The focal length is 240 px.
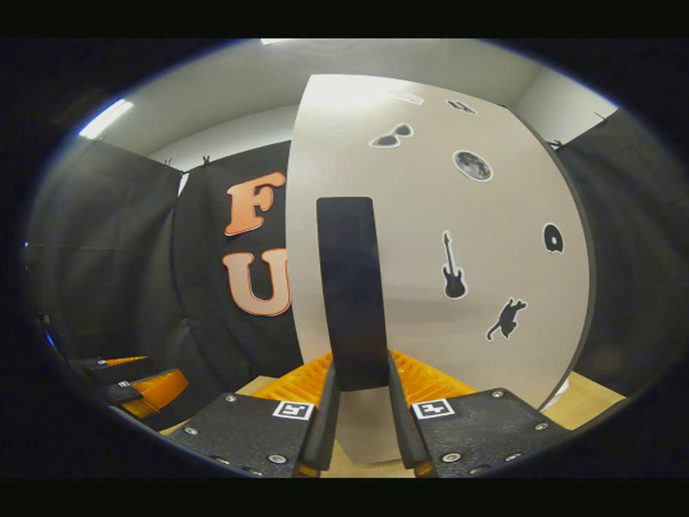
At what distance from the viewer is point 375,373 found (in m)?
0.111

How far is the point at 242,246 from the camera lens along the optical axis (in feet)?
3.034

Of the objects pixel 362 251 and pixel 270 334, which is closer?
pixel 362 251

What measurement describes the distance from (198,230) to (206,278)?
273 mm

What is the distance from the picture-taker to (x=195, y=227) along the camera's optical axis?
963mm

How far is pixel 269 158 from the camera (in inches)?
39.12

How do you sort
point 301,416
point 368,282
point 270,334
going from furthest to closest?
point 270,334
point 368,282
point 301,416

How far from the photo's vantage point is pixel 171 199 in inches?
37.35

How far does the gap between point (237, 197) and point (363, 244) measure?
1060mm

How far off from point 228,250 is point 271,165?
1.628 feet

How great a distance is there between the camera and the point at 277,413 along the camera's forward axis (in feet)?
0.202

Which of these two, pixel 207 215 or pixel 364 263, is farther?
pixel 207 215

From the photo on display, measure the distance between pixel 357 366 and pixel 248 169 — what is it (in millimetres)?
1178

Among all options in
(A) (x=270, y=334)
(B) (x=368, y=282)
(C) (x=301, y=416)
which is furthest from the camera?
(A) (x=270, y=334)

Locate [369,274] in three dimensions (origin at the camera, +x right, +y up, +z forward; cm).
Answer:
(1.3, -1.0, 11.8)

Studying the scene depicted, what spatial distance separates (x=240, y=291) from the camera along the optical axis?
2.946 feet

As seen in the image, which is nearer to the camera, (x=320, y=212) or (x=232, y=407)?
(x=232, y=407)

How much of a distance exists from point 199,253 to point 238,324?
0.430 metres

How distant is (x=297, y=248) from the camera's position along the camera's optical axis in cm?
16.6

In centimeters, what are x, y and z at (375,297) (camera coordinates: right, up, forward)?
(1.6, -2.3, 11.8)

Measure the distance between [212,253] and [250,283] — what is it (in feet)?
0.910

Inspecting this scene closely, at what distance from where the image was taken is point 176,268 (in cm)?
92.9

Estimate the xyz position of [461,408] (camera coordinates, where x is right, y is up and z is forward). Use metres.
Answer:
(0.040, -0.059, 0.055)
